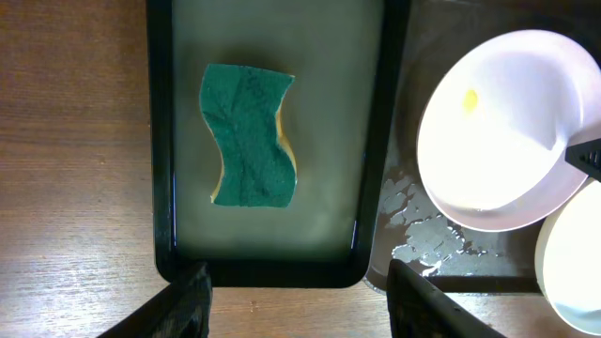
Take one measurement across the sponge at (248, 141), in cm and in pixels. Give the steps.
True size ≈ 11.3 cm
Edges: (246, 67), (250, 205)
Size in the image = √((250 − 246)² + (205 − 67)²) = 138 px
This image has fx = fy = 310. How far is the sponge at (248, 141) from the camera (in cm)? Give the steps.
Distance = focal length × true size / size in the image = 310 × 11.3 / 138 = 25.4 cm
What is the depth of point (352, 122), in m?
0.281
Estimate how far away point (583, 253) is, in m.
0.334
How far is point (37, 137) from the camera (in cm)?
26.0
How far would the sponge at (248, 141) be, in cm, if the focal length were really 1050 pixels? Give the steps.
Distance = focal length × true size / size in the image = 1050 × 11.3 / 138 = 86.0 cm
